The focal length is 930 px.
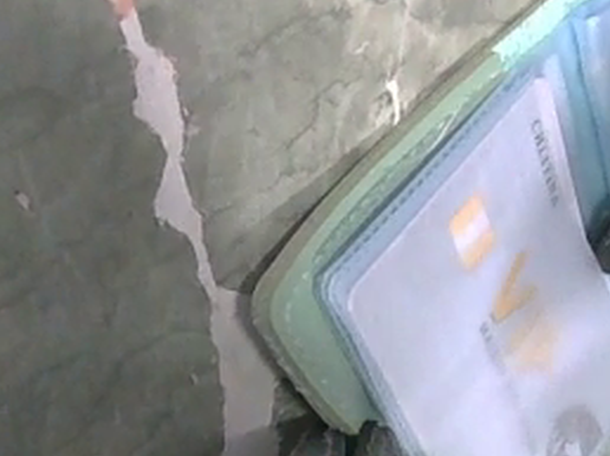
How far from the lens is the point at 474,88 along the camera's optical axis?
0.143 meters

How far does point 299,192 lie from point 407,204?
0.055ft

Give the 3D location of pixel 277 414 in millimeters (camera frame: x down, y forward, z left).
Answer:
(29, 142, 4)

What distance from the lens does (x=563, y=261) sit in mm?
166

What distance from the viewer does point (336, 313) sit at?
0.442 ft

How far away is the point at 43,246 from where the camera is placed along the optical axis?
0.368ft

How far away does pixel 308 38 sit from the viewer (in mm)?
127

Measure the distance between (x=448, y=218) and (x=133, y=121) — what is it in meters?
0.052

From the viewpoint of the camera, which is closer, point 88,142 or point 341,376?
point 88,142

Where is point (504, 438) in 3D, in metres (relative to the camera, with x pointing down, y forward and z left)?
(0.039, 0.168, -0.037)

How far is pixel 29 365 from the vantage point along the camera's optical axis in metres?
0.115

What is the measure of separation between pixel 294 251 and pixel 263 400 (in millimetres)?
25

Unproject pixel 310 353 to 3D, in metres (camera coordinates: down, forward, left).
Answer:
(0.018, 0.135, -0.001)

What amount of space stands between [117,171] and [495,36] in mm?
66

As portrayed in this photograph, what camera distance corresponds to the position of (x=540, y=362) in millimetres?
169

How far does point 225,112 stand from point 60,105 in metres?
0.022

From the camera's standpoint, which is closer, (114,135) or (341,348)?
(114,135)

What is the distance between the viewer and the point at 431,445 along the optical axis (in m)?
0.154

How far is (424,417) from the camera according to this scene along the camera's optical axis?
5.94 inches

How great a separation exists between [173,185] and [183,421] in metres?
0.034
